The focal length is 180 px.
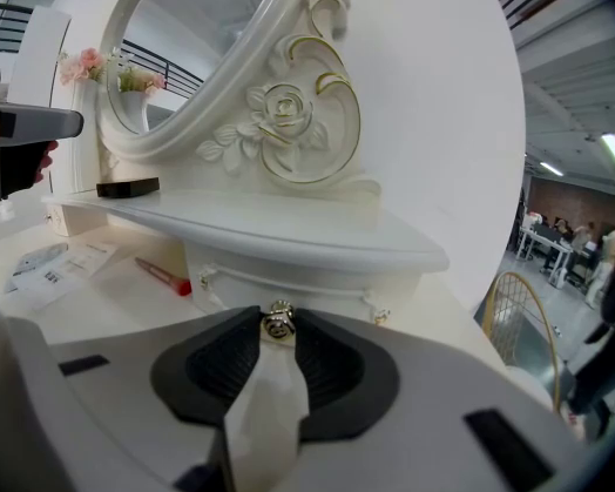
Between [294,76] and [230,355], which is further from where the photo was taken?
[294,76]

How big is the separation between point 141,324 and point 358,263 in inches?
6.84

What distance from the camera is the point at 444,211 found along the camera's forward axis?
21.2 centimetres

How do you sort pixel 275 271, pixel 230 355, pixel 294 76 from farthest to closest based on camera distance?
pixel 294 76, pixel 275 271, pixel 230 355

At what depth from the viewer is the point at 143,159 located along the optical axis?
0.632ft

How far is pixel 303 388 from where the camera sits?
0.108 metres

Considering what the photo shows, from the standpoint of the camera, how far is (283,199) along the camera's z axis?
192 millimetres

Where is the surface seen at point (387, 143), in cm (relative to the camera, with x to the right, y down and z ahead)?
(9.6, -11.4, 17.8)

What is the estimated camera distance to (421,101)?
157 mm

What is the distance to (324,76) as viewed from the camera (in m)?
0.146

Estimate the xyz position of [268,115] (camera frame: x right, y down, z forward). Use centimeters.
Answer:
(-4.0, -14.1, 15.8)

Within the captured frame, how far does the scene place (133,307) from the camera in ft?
0.386

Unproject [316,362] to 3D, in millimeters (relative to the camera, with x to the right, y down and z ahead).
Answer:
(6, 63, 90)

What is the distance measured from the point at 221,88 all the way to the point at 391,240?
0.792 ft

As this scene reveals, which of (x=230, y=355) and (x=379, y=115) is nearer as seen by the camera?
(x=230, y=355)

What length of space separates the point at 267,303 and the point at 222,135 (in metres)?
0.210

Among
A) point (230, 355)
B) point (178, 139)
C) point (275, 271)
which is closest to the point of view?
point (230, 355)

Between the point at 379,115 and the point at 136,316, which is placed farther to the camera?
the point at 379,115

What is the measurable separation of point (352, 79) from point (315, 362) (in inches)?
10.18

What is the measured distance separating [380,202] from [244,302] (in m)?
0.179

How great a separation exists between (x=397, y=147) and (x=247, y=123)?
0.183m

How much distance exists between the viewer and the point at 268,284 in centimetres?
10.5

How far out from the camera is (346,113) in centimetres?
16.0
